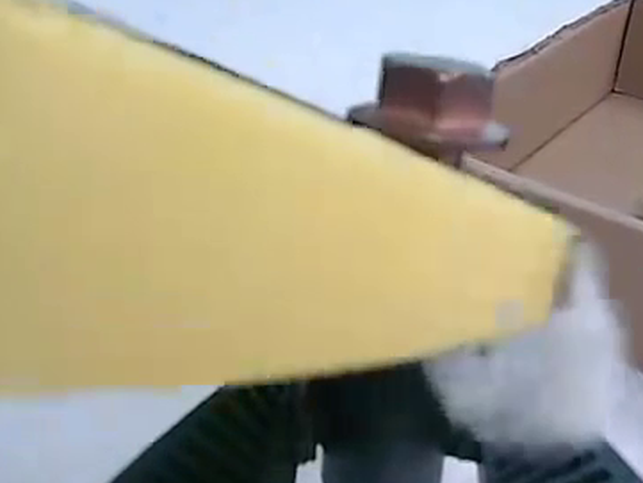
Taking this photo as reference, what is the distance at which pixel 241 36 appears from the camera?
0.394 metres

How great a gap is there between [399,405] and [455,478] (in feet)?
0.236

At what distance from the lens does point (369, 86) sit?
1.116 feet

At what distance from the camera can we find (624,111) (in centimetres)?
30.1

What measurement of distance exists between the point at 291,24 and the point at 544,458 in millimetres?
342

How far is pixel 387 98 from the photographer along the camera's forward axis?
103 millimetres

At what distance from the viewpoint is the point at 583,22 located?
0.906ft

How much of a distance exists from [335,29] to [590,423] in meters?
0.330

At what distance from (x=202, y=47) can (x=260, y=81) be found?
4.9cm

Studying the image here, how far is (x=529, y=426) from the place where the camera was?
0.093 meters

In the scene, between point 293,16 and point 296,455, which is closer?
point 296,455

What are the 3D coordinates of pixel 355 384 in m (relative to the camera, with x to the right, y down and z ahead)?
(0.005, 0.019, 0.107)

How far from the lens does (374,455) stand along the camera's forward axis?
0.354 ft

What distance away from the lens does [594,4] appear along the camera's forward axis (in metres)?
0.416

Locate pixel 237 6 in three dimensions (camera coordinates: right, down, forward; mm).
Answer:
(-43, -122, 429)

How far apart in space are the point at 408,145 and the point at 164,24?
0.334 metres

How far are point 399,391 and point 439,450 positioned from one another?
0.53 inches

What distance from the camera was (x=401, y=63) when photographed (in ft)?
0.332

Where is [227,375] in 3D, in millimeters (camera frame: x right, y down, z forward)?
(-7, 10, 62)
